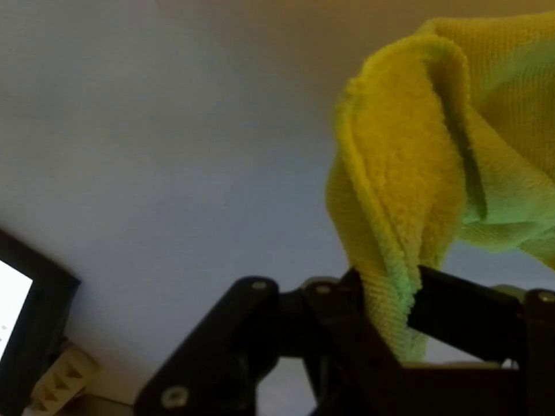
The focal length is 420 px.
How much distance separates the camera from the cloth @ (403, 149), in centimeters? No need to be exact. 14 centimeters.
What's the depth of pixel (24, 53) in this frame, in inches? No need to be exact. 11 inches.
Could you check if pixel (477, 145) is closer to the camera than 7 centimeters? No.
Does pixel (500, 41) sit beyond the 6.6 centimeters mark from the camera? Yes.
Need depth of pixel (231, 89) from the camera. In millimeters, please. 237 millimeters.
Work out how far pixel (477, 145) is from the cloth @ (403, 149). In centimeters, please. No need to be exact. 3 centimeters.
